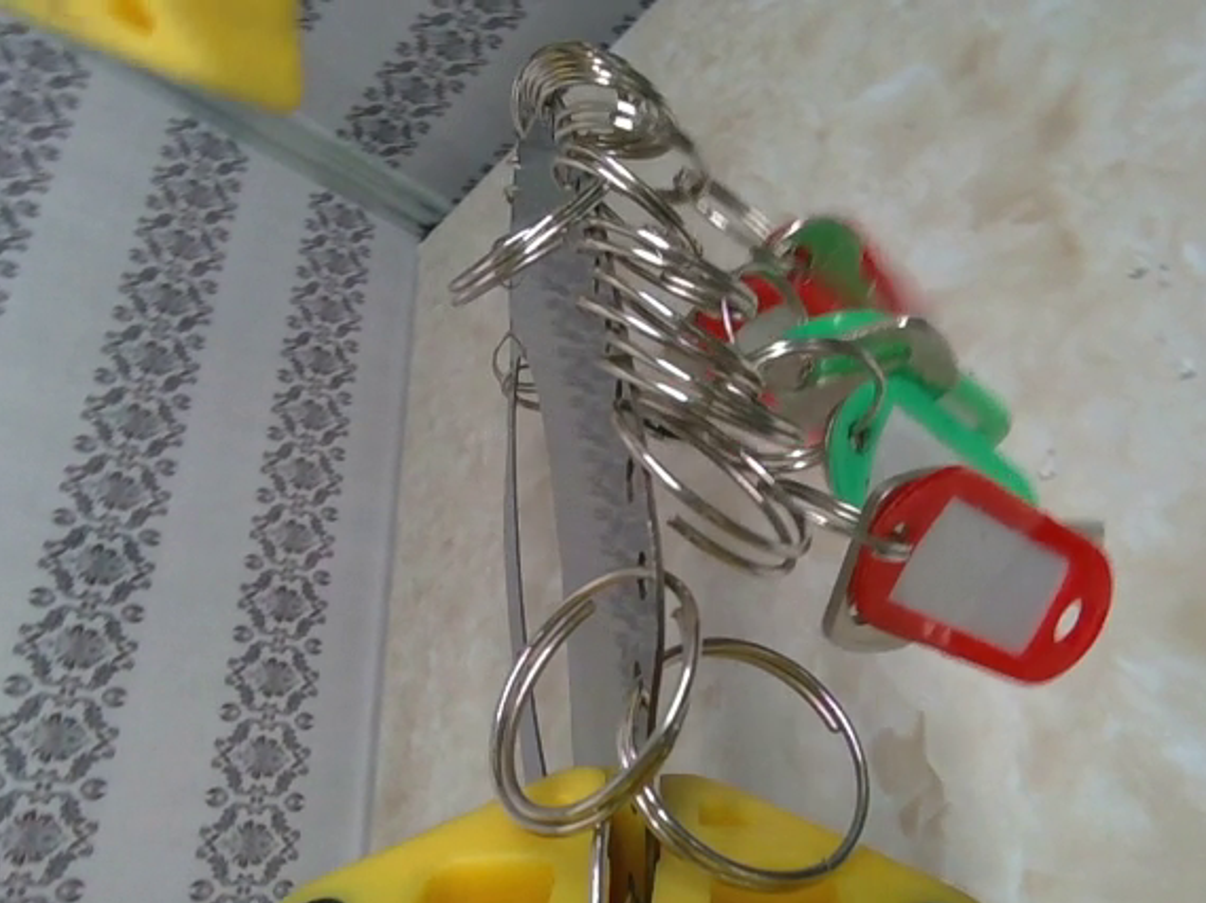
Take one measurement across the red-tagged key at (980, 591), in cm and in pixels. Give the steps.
Physical size ≈ 2.0 cm
Edges: (957, 656), (1015, 497)
Size in pixels = √((1015 − 957)² + (656 − 497)²) = 169 px
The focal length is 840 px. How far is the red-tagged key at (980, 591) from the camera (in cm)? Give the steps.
Depth = focal length × physical size ÷ size in pixels = 840 × 2.0 ÷ 169 = 9.9 cm
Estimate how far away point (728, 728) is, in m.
0.391
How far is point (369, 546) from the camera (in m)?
0.732
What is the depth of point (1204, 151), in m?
0.302
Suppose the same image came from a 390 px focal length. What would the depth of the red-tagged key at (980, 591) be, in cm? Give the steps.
Depth = focal length × physical size ÷ size in pixels = 390 × 2.0 ÷ 169 = 4.6 cm
